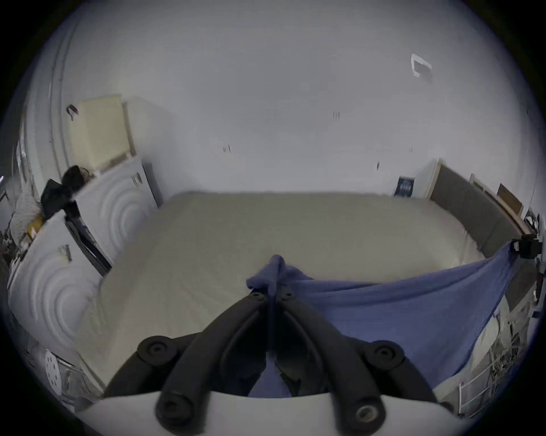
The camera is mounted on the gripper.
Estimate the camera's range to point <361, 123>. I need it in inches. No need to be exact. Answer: 30 inches
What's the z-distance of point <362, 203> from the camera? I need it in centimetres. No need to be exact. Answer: 85 centimetres
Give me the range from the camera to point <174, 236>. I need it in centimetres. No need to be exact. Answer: 64 centimetres
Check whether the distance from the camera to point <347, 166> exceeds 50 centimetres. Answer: yes
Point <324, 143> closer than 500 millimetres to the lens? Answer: no
